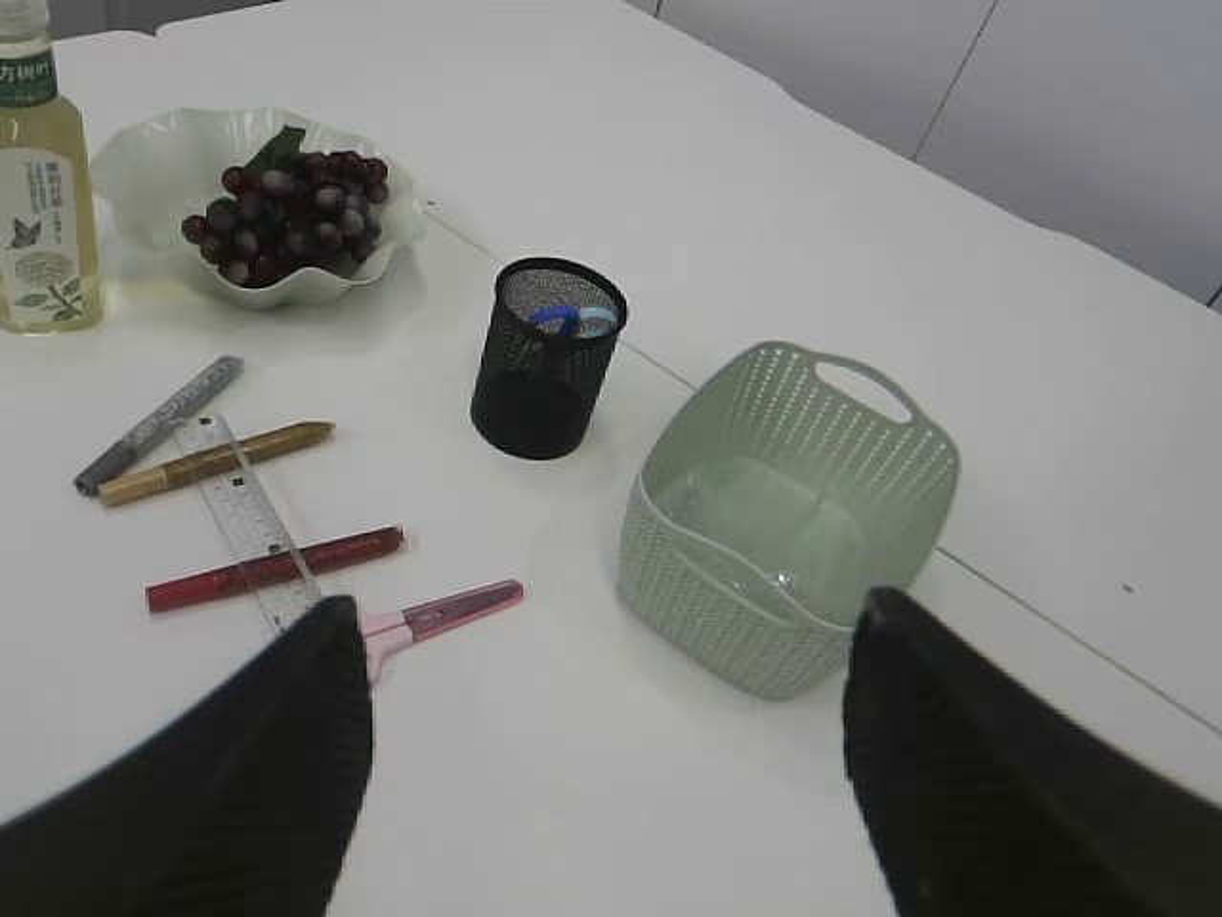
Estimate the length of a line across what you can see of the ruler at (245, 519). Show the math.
Physical size: about 3.1 cm
Edges: (221, 533), (273, 504)
Size in pixels = sqrt((273 - 221)^2 + (533 - 504)^2) = 60 px
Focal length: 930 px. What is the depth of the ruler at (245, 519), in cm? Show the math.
Distance = focal length * physical size / size in pixels = 930 * 3.1 / 60 = 48.0 cm
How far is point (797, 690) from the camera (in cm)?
50.7
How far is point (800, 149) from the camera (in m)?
1.065
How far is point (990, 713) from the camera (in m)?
0.087
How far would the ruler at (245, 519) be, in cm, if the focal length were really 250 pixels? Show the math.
Distance = focal length * physical size / size in pixels = 250 * 3.1 / 60 = 12.9 cm
